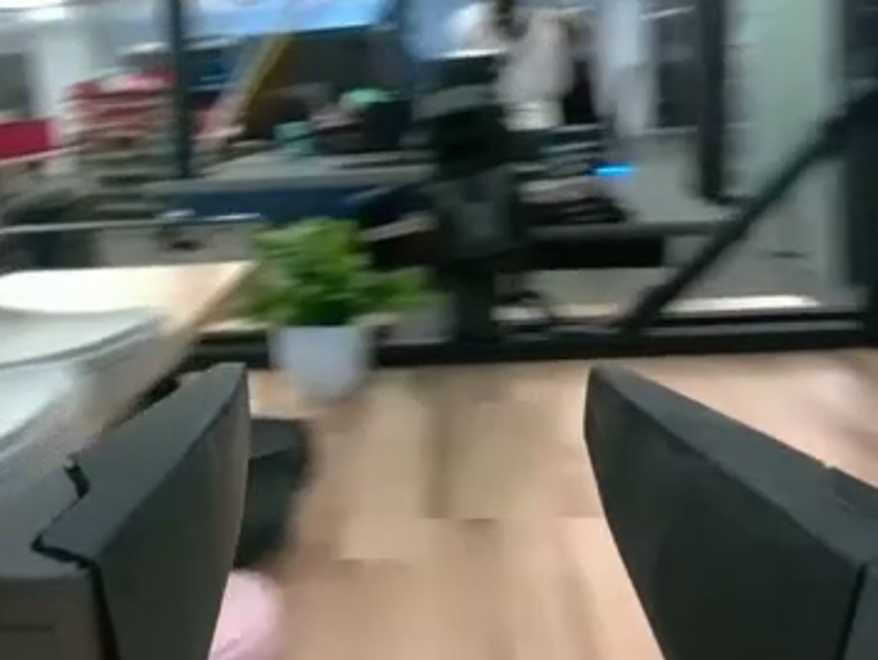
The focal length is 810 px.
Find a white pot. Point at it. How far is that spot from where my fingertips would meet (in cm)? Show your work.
Where the fingertips would meet: pixel (421, 399), depth: about 11.0 cm
White pot: pixel (321, 353), depth: about 71.1 cm
Forward = object depth - fingertip depth = 71.1 - 11.0 = 60.1 cm
Right of the fingertips: about -3.3 cm
Down from the fingertips: about 6.5 cm
Distance = sqrt(forward^2 + right^2 + down^2) = sqrt(60.1^2 + (-3.3)^2 + 6.5^2) = 60.5 cm
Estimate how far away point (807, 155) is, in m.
0.725
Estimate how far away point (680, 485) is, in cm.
8.0
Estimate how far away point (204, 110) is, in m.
1.355
